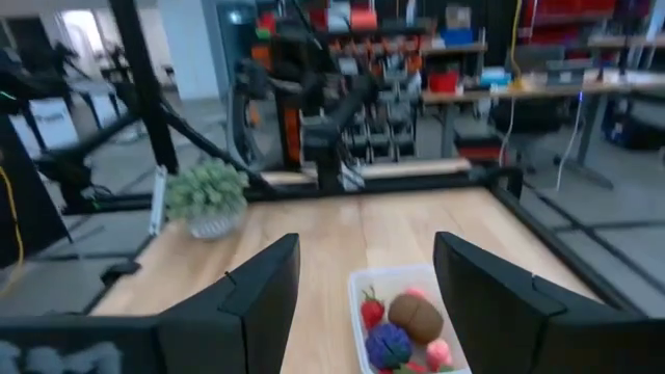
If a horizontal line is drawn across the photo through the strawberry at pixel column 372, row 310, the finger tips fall above it.
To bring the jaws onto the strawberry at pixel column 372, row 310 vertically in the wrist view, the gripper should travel 237 millimetres down.
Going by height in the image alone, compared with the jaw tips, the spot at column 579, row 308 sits lower.
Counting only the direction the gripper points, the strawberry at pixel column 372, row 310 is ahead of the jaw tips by 249 millimetres.
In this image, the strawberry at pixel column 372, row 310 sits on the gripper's right.
